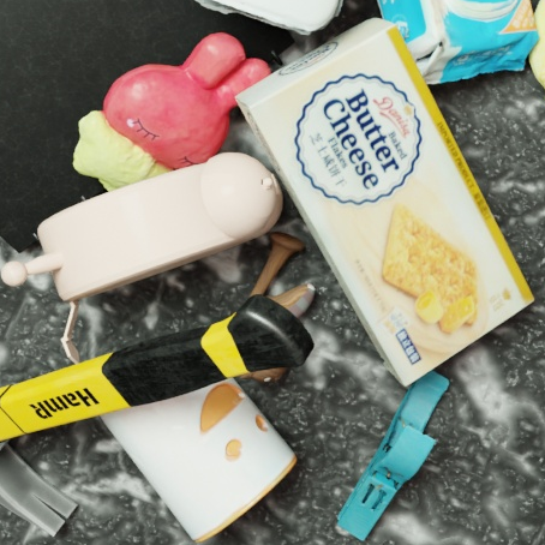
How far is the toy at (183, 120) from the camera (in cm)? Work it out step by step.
Endpoints: (72, 159), (270, 69)
Real span ~ 13.7 cm
Span in pixels = sqrt((270 - 72)**2 + (159 - 69)**2) = 217 px
Focal length ~ 1100 px
Depth = focal length * real span / span in pixels = 1100 * 13.7 / 217 = 69.4 cm
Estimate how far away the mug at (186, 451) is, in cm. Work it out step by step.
Endpoints: (121, 410), (218, 533)
Real span ~ 10.0 cm
Span in pixels = sqrt((218 - 121)**2 + (533 - 410)**2) = 157 px
Depth = focal length * real span / span in pixels = 1100 * 10.0 / 157 = 70.1 cm
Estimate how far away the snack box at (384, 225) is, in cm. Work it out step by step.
Endpoints: (305, 53), (466, 348)
Real span ~ 21.2 cm
Span in pixels = sqrt((466 - 305)**2 + (348 - 53)**2) = 336 px
Depth = focal length * real span / span in pixels = 1100 * 21.2 / 336 = 69.4 cm
